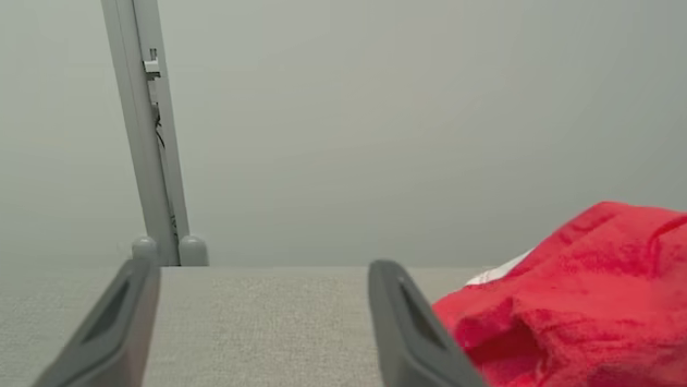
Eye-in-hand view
distance camera the surface at (555, 353)
I need it in inches. Roughly is fine.
9 inches.

Could you estimate how far the surface at (176, 243) is from the camera, in inches? Roughly is fine.
30 inches.

What is the depth value of the surface at (180, 125), in inches? Roughly is fine.
27 inches.

The surface at (555, 353) to the surface at (53, 183), how far, in inches? Roughly is fine.
27 inches.

